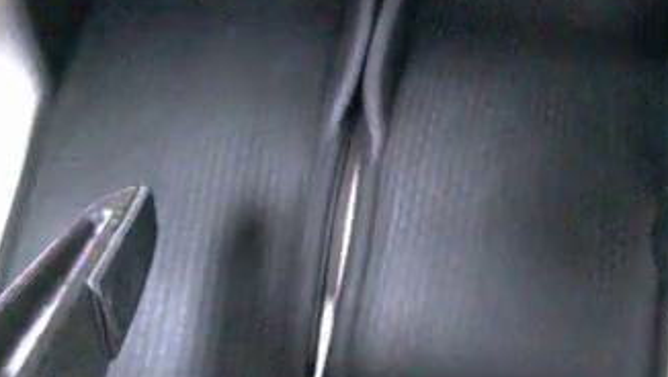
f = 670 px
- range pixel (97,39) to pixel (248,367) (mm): 106
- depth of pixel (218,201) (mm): 181
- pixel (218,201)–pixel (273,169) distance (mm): 18
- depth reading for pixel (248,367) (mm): 166
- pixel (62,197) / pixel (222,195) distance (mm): 43
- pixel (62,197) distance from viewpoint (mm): 183
